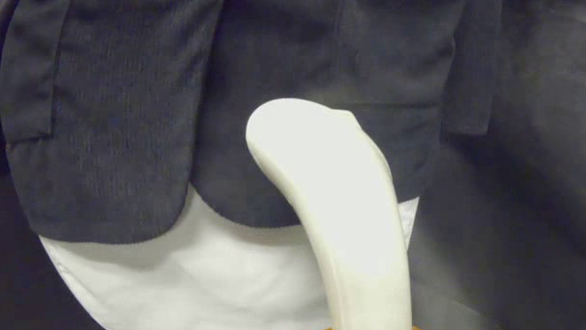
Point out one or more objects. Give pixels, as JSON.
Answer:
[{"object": "dark jacket", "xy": [158, 77]}, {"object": "white garment steamer", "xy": [351, 243]}]

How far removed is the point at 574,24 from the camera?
19.1 cm

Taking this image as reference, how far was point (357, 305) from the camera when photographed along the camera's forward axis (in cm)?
9.6

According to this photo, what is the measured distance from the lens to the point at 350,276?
0.100 metres

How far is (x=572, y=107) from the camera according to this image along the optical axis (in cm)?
21.5

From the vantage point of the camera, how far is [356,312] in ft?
0.313

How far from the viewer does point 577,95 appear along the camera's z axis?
0.208 m

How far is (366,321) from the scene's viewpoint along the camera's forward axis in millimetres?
93

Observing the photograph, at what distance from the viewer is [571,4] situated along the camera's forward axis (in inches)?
7.27
